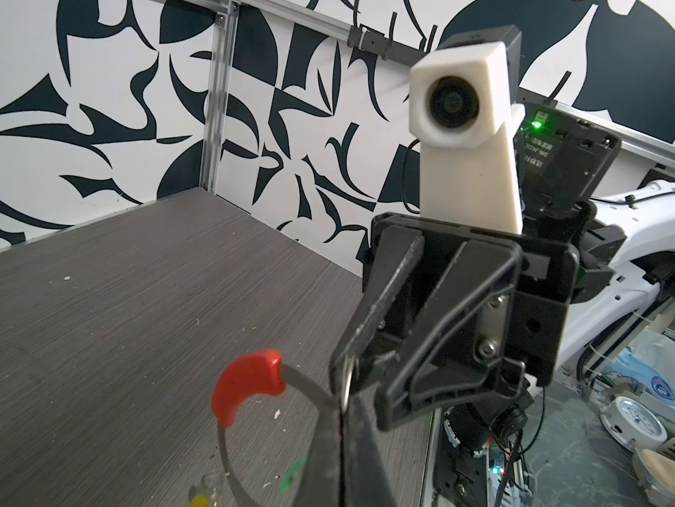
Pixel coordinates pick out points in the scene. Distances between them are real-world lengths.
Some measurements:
distance between point (516, 465) and point (440, 127) = 55 cm
point (667, 22) compared to point (216, 41), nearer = point (667, 22)
measured depth of point (61, 396) = 38 cm
